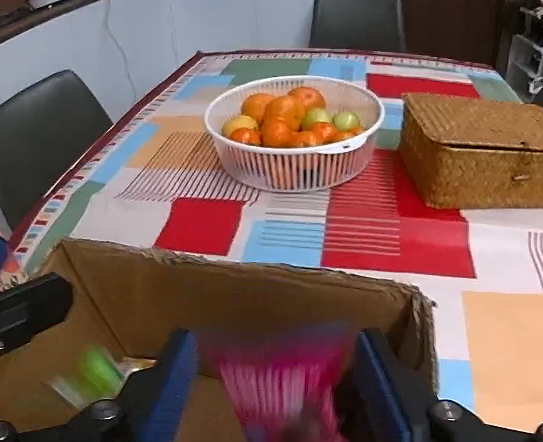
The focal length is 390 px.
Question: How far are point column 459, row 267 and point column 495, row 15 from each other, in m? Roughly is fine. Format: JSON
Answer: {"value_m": 2.18}

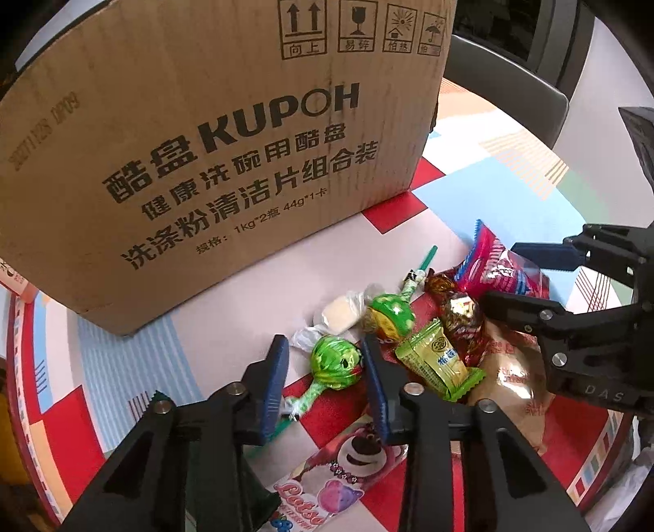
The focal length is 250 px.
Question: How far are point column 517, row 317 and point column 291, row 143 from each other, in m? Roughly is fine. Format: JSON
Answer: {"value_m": 0.13}

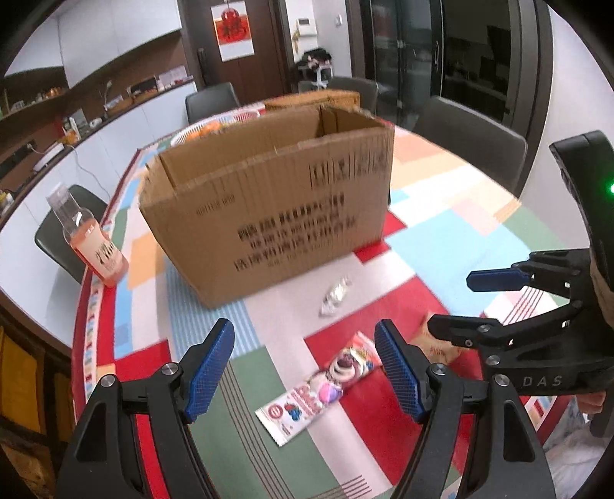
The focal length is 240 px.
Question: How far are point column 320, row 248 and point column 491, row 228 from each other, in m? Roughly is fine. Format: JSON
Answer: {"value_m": 0.29}

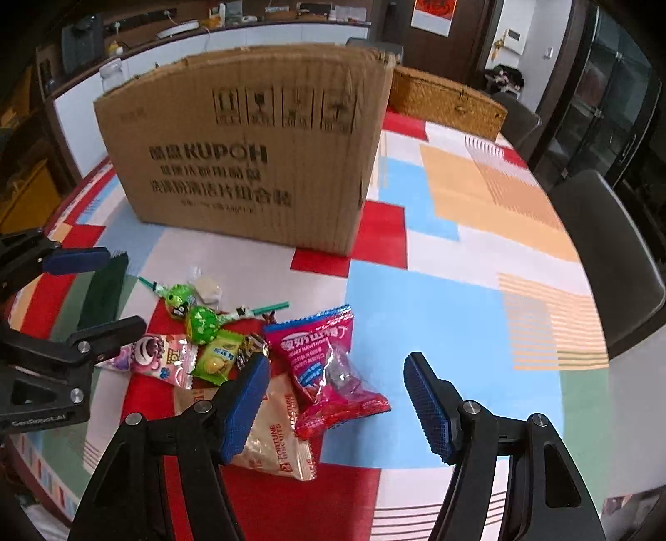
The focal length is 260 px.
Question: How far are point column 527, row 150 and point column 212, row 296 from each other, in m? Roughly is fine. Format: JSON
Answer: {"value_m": 2.07}

